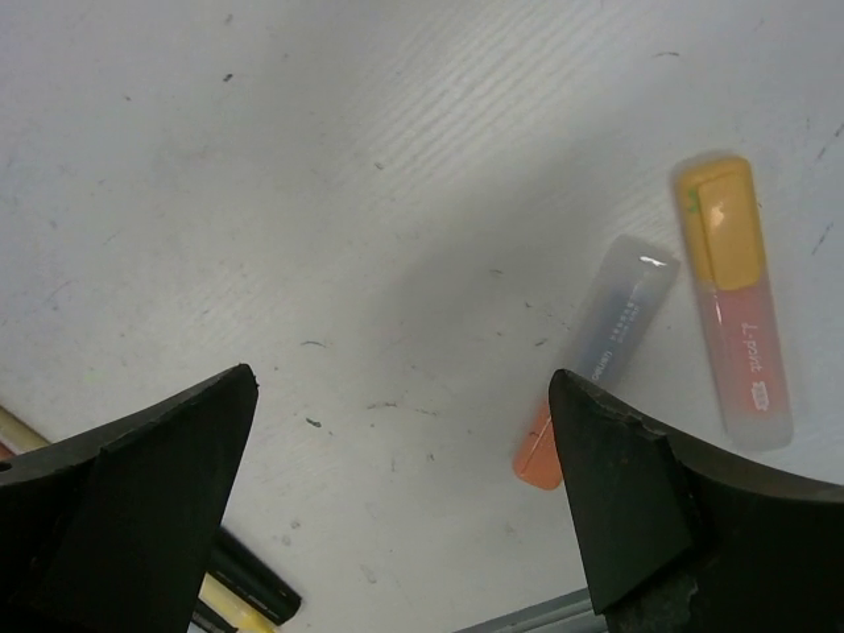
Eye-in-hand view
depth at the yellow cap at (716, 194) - 178 millimeters.
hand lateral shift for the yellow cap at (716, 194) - Right: 108 millimeters.
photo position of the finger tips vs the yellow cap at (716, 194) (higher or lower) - Lower.
